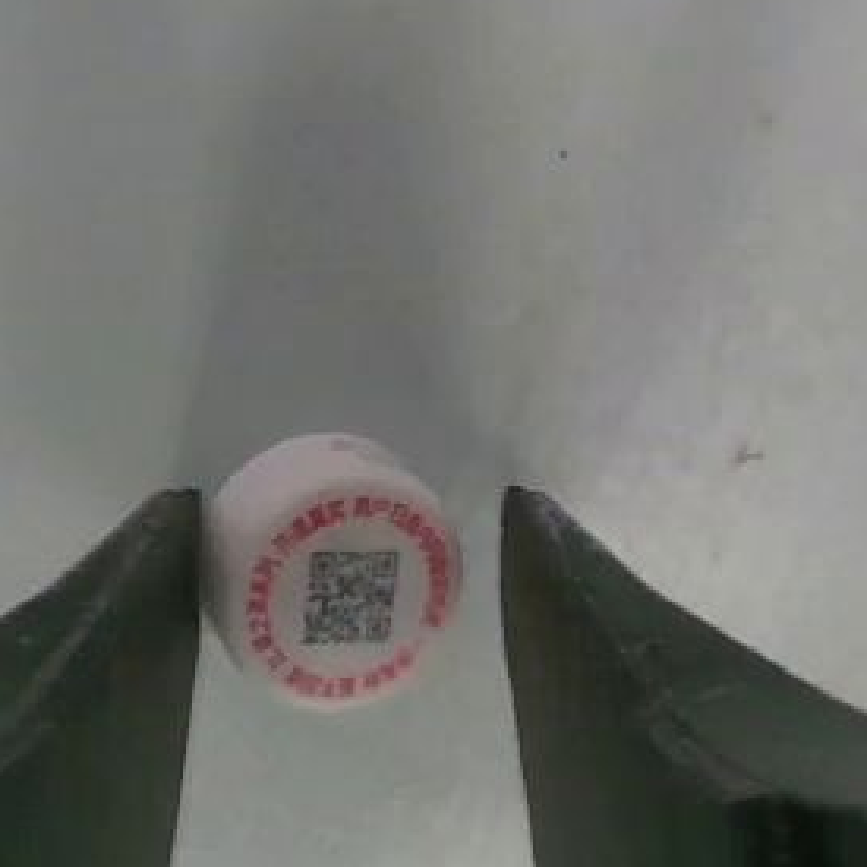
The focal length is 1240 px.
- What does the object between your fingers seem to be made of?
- It seems to be made of plastic.
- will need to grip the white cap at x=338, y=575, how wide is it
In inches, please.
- 1.2 inches
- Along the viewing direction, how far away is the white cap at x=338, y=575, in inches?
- 5.5 inches
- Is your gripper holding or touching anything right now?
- The left finger looks to be against or very near the round object between your fingers, but the right finger is clear of it, so it isn't gripped.
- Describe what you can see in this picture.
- A white round cap with a QR code and a ring of red printed characters sits between two dark gripper fingers, over a plain pale grey surface with a few small specks.
